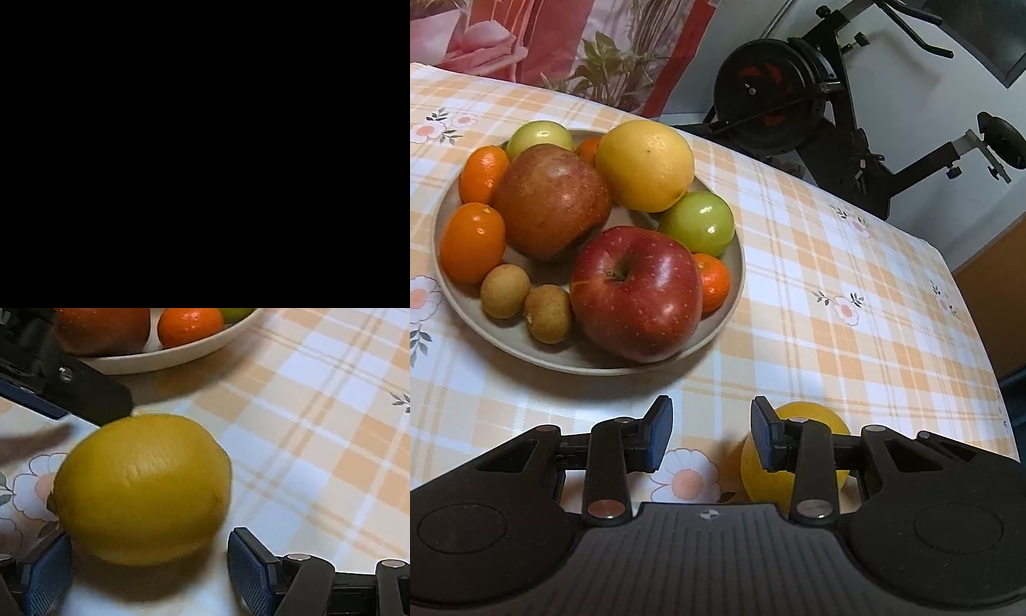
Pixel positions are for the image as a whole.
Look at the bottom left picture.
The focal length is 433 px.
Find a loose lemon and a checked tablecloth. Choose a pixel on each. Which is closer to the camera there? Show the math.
Loose lemon: at (142, 489), depth ≈ 11.8 cm
Checked tablecloth: at (401, 356), depth ≈ 24.3 cm
Comparison: 11.8 < 24.3
Closer to the camera: loose lemon
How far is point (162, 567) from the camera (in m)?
0.166
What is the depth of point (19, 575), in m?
0.097
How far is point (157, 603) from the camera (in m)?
0.157
